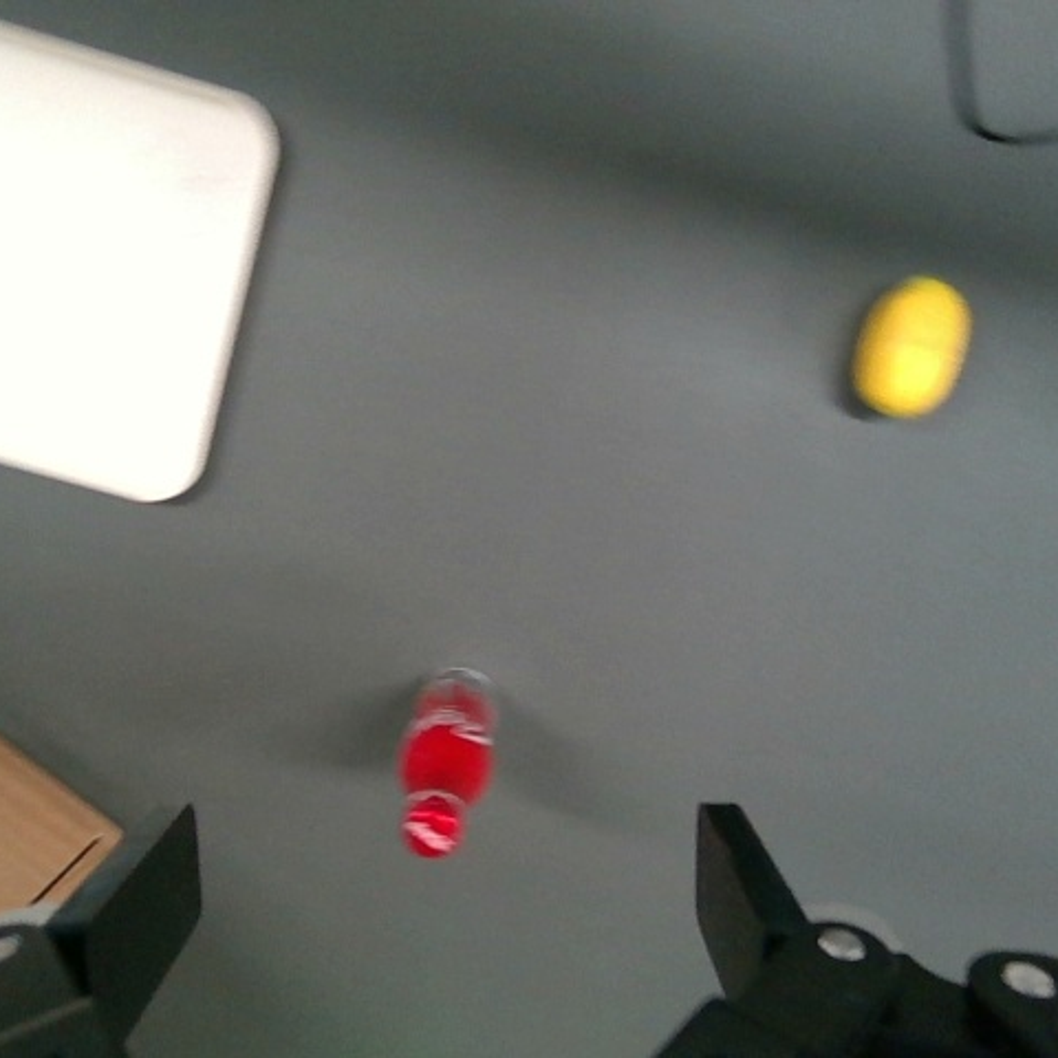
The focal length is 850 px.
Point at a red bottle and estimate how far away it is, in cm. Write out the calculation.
Pixel: (444, 770)
Endpoints: (399, 760), (492, 765)
Size in the image = sqrt((492 - 399)^2 + (765 - 760)^2) = 93 px
Physical size ≈ 5.3 cm
Depth = focal length * physical size / size in the image = 850 * 5.3 / 93 = 48.4 cm
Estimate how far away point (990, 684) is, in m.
0.601
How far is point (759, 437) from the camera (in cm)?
57.4
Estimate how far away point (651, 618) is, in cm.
59.4
